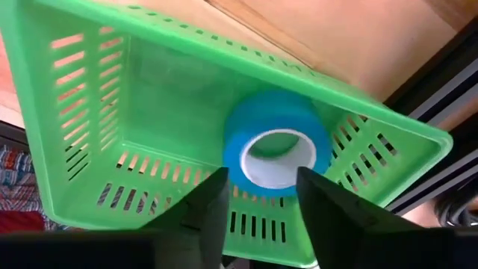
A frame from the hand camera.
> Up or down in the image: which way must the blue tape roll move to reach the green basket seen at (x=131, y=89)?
up
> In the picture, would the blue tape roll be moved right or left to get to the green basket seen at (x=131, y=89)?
left
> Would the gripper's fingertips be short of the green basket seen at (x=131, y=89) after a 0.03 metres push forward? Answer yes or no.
Yes
